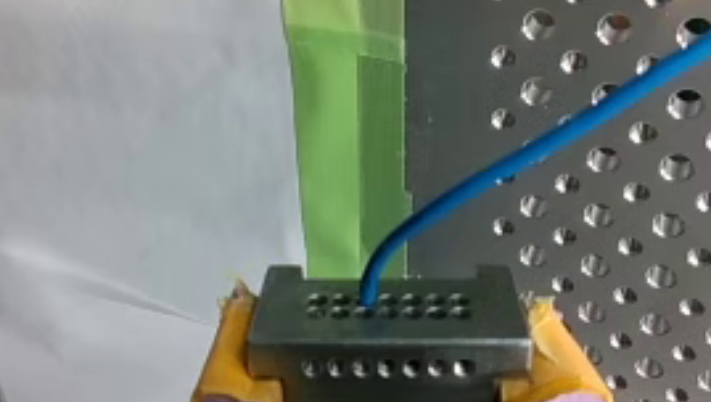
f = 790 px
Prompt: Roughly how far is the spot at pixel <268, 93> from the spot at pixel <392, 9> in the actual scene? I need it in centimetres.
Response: Around 6.0 cm.

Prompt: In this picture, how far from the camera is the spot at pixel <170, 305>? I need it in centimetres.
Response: Depth: 37.7 cm.

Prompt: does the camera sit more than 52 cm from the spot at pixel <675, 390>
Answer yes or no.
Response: No

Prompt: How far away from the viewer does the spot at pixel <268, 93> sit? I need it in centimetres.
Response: Approximately 27.6 cm.

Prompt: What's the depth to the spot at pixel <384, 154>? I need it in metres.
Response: About 0.267 m.

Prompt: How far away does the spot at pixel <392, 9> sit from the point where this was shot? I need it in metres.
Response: Looks like 0.237 m.

